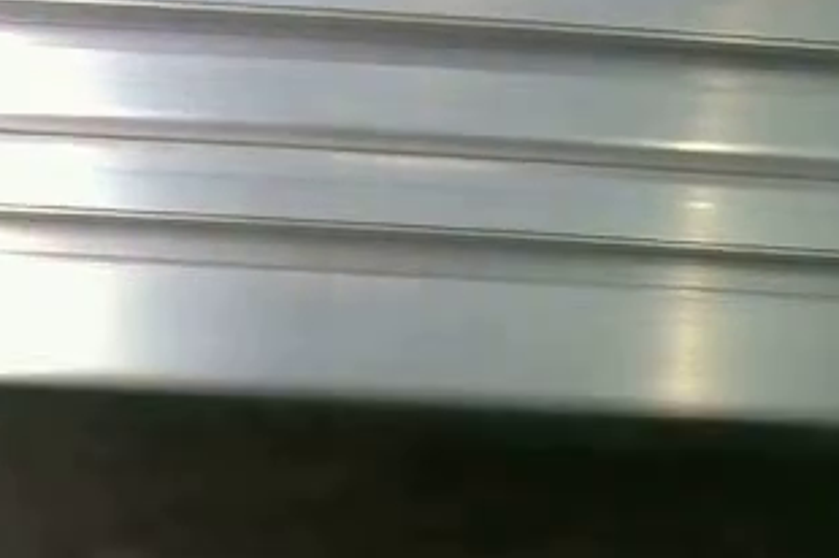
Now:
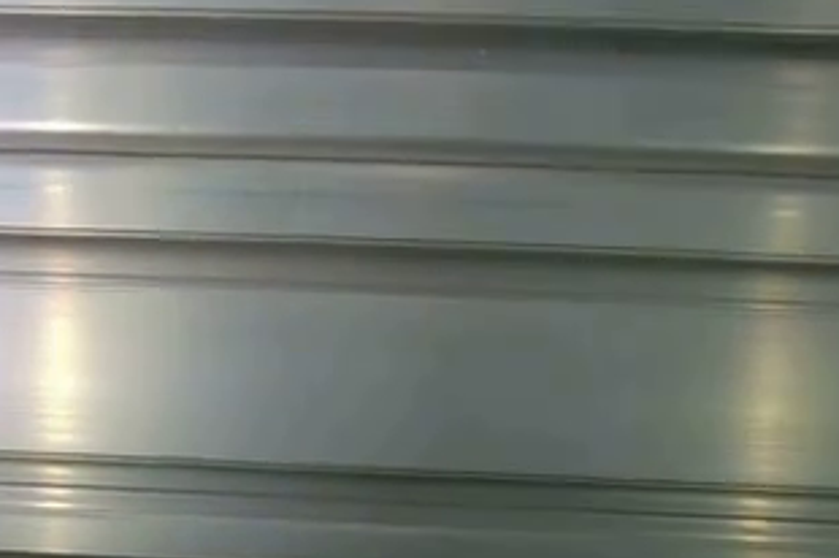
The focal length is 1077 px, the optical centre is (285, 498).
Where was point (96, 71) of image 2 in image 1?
[81, 57]
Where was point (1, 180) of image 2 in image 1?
out of view
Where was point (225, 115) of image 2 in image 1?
[206, 102]
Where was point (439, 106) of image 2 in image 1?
[409, 100]
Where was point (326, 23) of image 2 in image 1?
[303, 17]
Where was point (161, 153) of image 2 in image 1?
[143, 137]
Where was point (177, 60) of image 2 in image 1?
[160, 49]
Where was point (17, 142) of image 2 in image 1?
[2, 123]
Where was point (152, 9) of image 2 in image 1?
out of view
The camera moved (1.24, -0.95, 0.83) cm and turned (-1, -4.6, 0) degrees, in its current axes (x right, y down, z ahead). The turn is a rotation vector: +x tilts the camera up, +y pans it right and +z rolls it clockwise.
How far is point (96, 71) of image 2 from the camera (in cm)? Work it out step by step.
In image 1: (81, 57)
Lens distortion: small
Without the rotation = (81, 57) rotated by (1, 4.6, 0) degrees = (168, 40)
Shift in x = 168 - 96 = 72 px
Pixels from centre = 168 - 285 = -117 px
Depth = (focal length · move right - pixels from centre · move ahead) / shift = (1077 · 1.24 - (-117) · 0.83) / 72 = (1335.48 - (-97.11)) / 72 = 1432.59 / 72 = 19.9 cm
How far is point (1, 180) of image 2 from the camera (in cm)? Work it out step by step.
In image 1: out of view, so can't triangulate
Depth ≈ 20.7 cm
